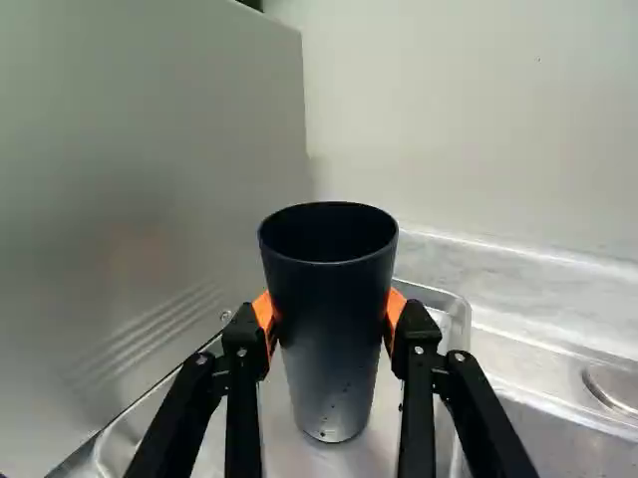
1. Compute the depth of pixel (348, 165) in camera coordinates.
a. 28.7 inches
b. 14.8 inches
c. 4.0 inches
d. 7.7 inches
b. 14.8 inches
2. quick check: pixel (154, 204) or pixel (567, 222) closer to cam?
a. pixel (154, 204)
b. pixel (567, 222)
a. pixel (154, 204)
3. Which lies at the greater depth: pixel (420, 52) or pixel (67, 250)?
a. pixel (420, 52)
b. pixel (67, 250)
a. pixel (420, 52)
